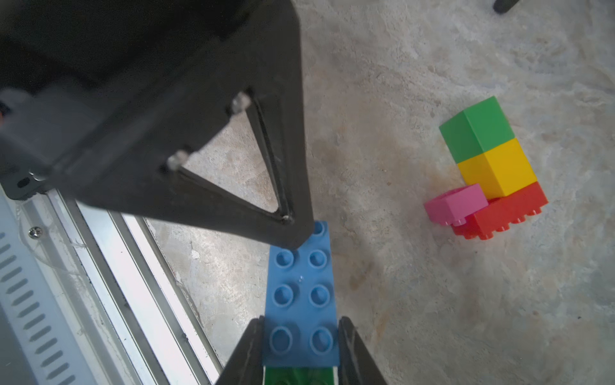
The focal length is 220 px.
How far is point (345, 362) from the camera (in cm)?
7.5
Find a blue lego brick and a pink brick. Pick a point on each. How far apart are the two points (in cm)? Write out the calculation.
Blue lego brick: at (299, 344), depth ≈ 8.7 cm
Pink brick: at (460, 202), depth ≈ 18.0 cm
Offset in the image plane ≈ 14.4 cm
Depth offset = 18.0 − 8.7 = 9.3 cm
Distance = √(offset in the image plane² + depth offset²) = √(14.4² + 9.3²) = 17.1 cm
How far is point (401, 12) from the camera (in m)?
0.233
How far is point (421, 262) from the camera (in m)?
0.205
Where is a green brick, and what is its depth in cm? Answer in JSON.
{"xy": [477, 130], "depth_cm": 18.6}
